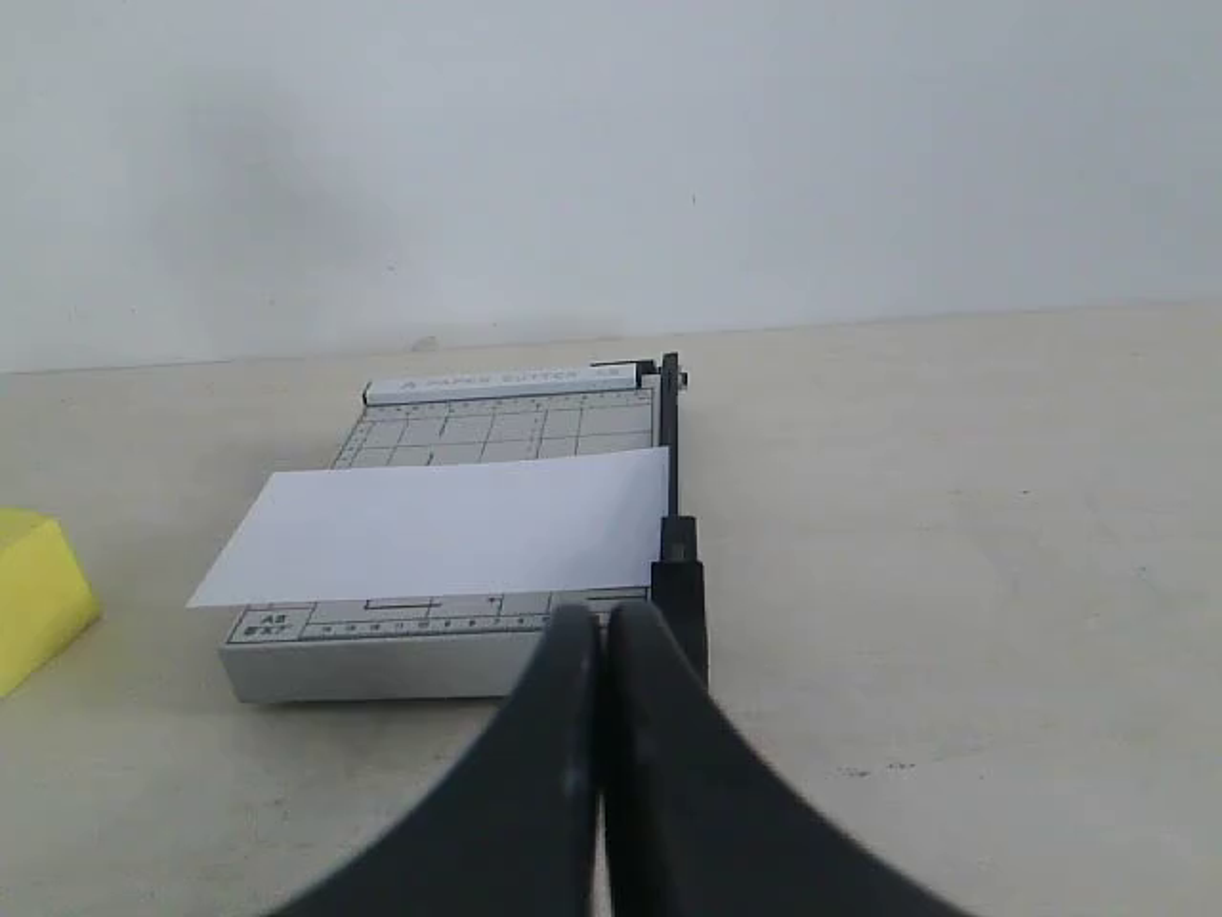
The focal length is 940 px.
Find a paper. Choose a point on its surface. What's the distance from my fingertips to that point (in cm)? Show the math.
Where the fingertips would meet: pixel (604, 669), depth ≈ 12.0 cm
Paper: pixel (545, 524), depth ≈ 43.2 cm
Ahead = object depth − fingertip depth = 43.2 − 12.0 = 31.2 cm
Right of the fingertips ≈ -2.9 cm
Down from the fingertips ≈ 1.6 cm
Straight-line distance = √(ahead² + right² + down²) = √(31.2² + (-2.9)² + 1.6²) = 31.4 cm
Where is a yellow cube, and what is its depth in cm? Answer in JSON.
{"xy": [48, 602], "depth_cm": 44.5}
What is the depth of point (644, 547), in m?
0.41
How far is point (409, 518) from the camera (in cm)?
44.9
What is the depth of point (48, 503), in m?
0.58
